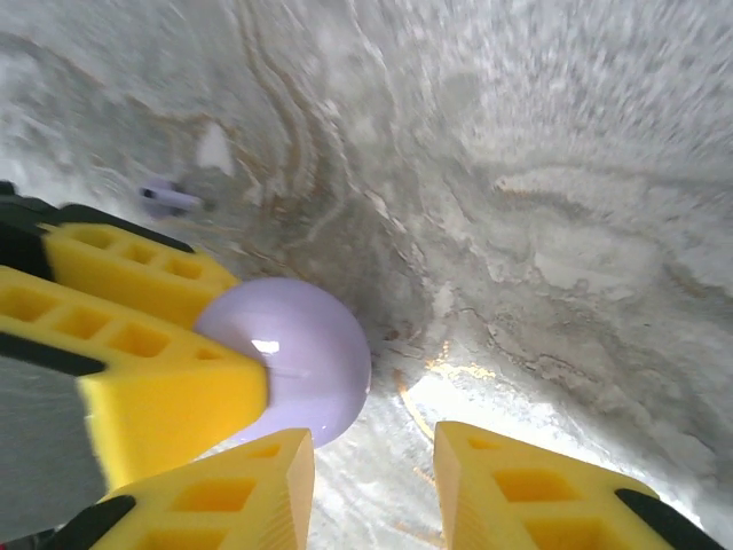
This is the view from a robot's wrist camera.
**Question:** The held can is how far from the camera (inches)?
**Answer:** I can't spot any held can.

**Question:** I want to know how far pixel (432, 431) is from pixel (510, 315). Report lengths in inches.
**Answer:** About 1.7 inches, straight-line.

